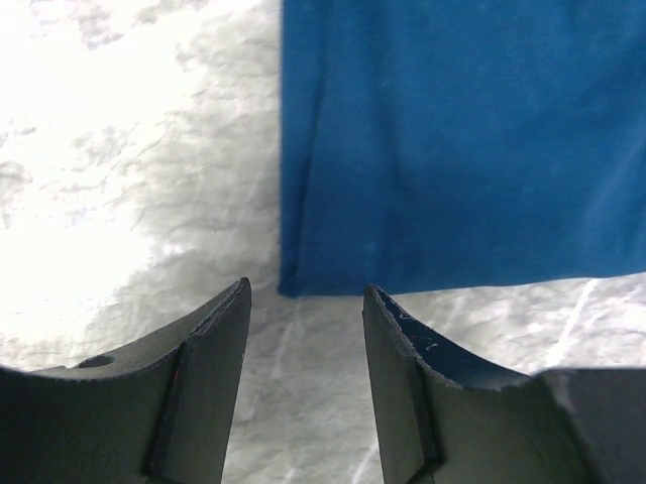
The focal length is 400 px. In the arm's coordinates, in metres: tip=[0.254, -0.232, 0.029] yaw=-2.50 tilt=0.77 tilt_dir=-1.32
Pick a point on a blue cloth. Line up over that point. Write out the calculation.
Blue cloth: pixel (465, 136)
Going straight down, the gripper lands at: (293, 279)
Offset right in the image ≈ 0.073 m
Offset up in the image ≈ 0.059 m
Image right, in the arm's axes = (cos(yaw), sin(yaw)) = (cos(-2.50), sin(-2.50)) = (-0.801, -0.598)
Image up, in the arm's axes = (-sin(yaw), cos(yaw)) = (0.598, -0.801)
Move = offset right · image right + offset up · image up = 0.073 · (-0.801, -0.598) + 0.059 · (0.598, -0.801) = (-0.023, -0.091) m
Target = tip + move = (0.254, -0.232) + (-0.023, -0.091) = (0.231, -0.323) m
Length of the move = √((-0.023)² + (-0.091)²) = 0.094 m
Lined up before moving (within 0.02 m)? 0.094 ≥ 0.02, so no
